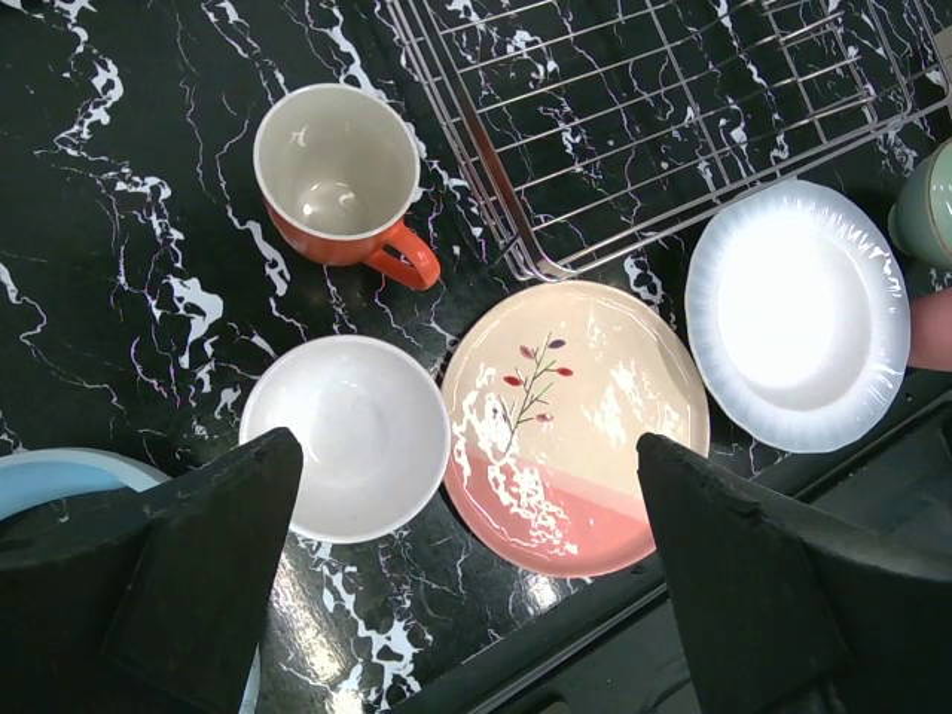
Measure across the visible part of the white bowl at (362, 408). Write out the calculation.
Physical size ≈ 11.7 cm
Edges: (299, 347), (403, 524)
Apparent size = √((403 - 299)² + (524 - 347)²) = 205 px
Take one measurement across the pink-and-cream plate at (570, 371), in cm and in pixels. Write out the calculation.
Physical size ≈ 20.9 cm
Edges: (497, 554), (637, 300)
Apparent size = √((637 - 497)² + (554 - 300)²) = 290 px
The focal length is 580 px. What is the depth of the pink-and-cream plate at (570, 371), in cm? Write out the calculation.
Depth = focal length · physical size / apparent size = 580 · 20.9 / 290 = 41.8 cm
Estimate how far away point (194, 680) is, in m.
0.09
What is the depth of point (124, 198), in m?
0.36
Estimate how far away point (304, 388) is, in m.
0.35
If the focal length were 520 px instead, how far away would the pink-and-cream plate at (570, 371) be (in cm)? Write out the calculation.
Depth = focal length · physical size / apparent size = 520 · 20.9 / 290 = 37.5 cm
